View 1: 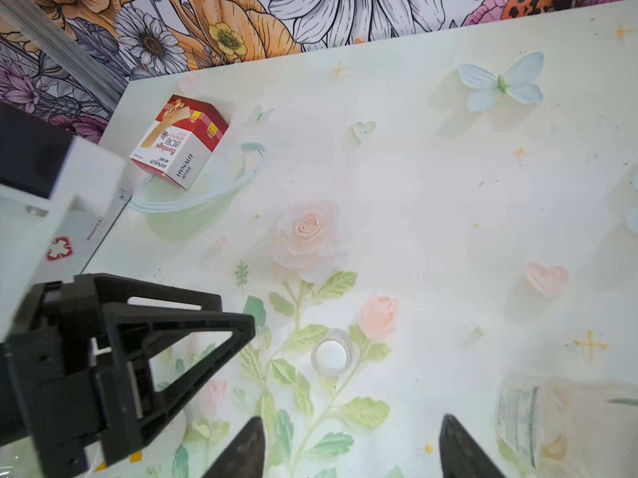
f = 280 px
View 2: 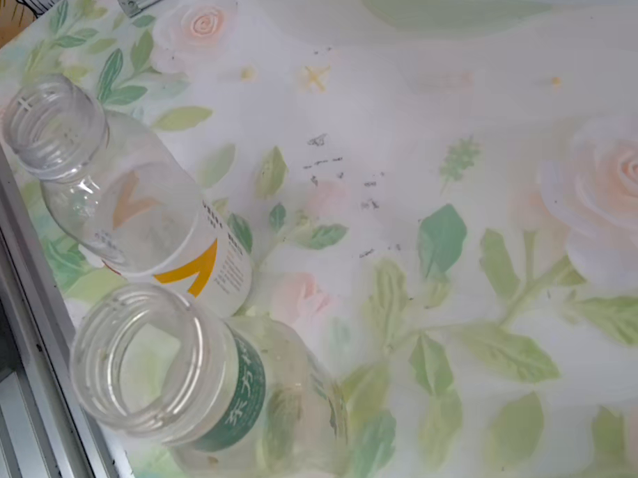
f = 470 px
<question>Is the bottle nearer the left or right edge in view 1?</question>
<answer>Right</answer>
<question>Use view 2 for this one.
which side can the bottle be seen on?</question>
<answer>Left</answer>
